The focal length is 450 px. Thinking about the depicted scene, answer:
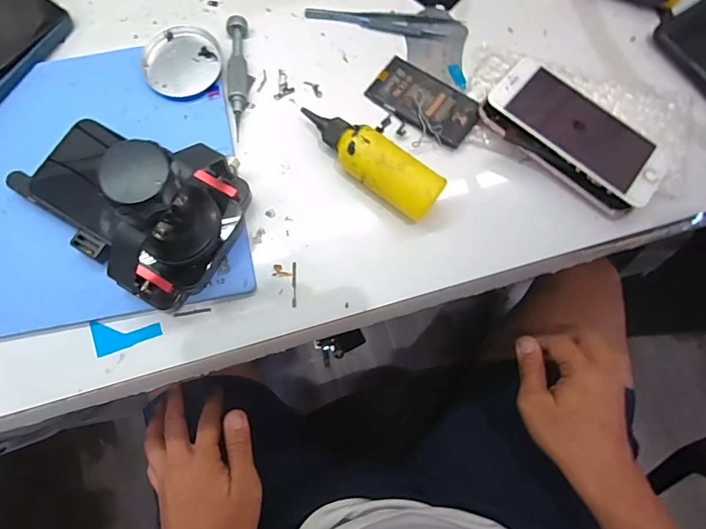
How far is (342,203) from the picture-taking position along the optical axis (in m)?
0.346

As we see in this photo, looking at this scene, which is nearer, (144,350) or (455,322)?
(144,350)

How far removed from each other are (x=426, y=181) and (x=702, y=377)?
3.837ft

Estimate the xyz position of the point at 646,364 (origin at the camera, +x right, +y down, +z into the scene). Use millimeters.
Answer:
(705, 244, 1167)

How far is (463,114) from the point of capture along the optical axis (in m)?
0.363

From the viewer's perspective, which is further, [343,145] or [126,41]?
[126,41]

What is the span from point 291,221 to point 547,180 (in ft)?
0.645

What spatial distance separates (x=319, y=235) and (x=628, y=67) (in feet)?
0.961

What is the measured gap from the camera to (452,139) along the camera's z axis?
1.175 ft

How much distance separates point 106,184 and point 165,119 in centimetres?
15.5

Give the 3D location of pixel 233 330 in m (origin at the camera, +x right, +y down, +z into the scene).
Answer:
(-0.087, 0.048, 0.313)

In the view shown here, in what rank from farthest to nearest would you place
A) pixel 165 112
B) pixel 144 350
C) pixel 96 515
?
pixel 96 515 → pixel 165 112 → pixel 144 350

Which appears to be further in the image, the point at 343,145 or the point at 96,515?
the point at 96,515

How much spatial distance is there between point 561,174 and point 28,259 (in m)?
0.403

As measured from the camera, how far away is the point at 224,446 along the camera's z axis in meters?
0.384

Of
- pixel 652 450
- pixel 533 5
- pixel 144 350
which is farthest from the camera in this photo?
pixel 652 450

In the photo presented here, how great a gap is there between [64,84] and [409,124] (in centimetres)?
28.1

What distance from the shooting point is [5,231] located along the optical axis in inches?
12.24

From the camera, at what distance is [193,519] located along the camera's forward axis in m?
0.340

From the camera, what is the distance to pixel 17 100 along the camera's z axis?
0.332m

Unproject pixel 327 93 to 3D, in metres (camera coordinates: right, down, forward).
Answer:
(-0.024, -0.141, 0.371)

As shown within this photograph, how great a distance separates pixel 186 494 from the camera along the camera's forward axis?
35.0cm

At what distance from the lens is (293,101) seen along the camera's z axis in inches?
14.38
